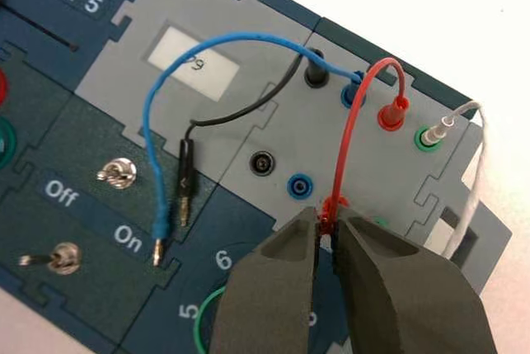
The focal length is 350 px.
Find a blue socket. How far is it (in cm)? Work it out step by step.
Position in the image: (299, 185)
Edges: (300, 173), (300, 200)
Size in the image = 200 - 173 = 27 px
True size ≈ 1.4 cm
Distance from the camera = focal length * true size / size in the image = 350 * 1.4 / 27 = 18.1 cm
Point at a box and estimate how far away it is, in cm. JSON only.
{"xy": [205, 91], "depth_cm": 19.6}
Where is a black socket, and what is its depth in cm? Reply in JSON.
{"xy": [265, 162], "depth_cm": 18.8}
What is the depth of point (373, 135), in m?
0.19
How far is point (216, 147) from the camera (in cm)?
19.2
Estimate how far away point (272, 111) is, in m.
0.19
